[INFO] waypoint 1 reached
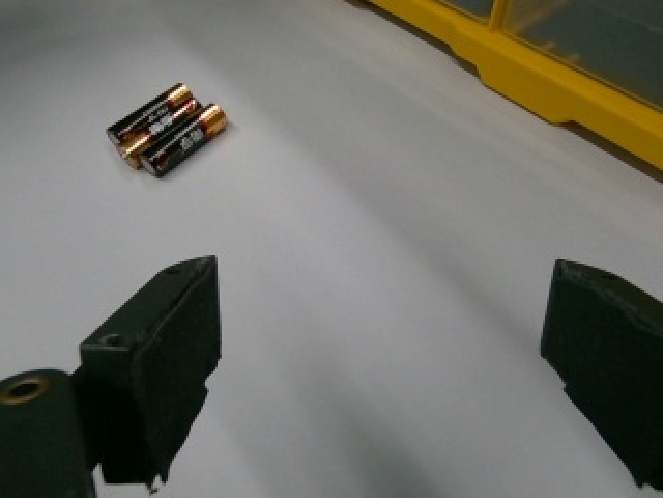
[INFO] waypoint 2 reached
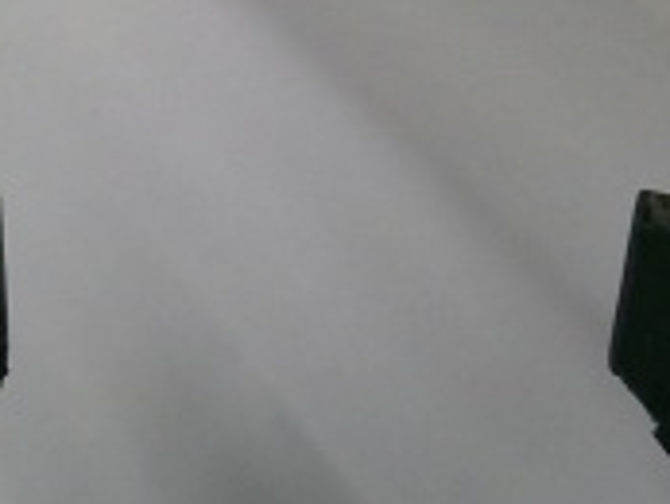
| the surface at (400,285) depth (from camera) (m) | 0.176 |
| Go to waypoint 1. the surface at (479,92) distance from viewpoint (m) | 0.257 |
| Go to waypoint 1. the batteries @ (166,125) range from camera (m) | 0.235 |
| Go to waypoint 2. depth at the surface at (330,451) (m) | 0.158 |
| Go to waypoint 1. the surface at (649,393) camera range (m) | 0.070 |
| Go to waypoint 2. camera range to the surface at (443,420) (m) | 0.163 |
